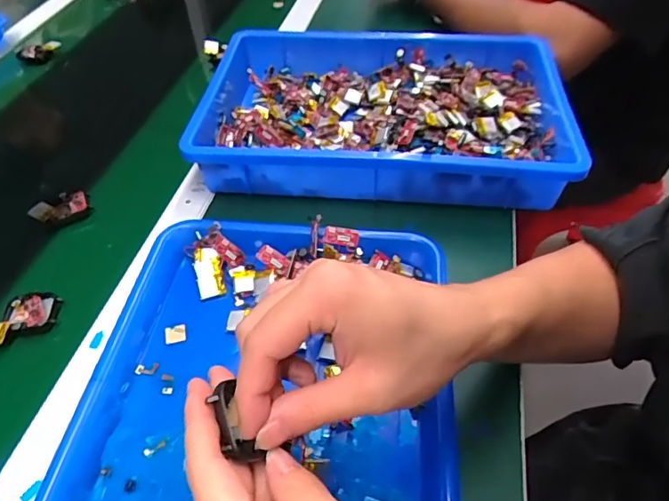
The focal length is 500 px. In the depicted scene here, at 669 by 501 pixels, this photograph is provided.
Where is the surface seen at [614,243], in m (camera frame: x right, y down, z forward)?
(0.186, -0.004, 0.335)

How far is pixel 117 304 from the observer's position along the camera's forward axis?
0.413 meters

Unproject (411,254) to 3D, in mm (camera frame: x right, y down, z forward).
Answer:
(67, 4, 437)

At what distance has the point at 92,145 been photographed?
1.401 m

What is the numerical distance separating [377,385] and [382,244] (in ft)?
0.731

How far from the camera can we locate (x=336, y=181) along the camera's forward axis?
47.7 cm

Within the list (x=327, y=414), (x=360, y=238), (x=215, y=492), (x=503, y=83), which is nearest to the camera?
(x=215, y=492)

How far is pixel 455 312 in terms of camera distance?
0.242 metres

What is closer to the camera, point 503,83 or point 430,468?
point 430,468

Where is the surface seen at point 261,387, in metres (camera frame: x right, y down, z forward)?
(-0.032, 0.061, 0.219)

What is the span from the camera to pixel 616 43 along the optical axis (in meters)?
0.620

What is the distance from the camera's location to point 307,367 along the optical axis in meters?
0.253

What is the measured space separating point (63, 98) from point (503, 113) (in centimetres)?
124.5

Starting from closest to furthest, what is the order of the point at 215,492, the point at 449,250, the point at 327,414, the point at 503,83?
the point at 215,492
the point at 327,414
the point at 449,250
the point at 503,83

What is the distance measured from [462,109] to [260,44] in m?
0.256

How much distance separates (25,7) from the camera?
0.882 m

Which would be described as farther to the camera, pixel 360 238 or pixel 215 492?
pixel 360 238

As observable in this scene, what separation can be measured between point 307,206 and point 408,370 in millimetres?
310

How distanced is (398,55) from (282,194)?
232 mm

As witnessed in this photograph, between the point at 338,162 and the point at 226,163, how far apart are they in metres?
0.107

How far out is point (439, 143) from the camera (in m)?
0.518

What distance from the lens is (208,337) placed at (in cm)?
39.7

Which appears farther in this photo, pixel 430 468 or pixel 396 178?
pixel 396 178
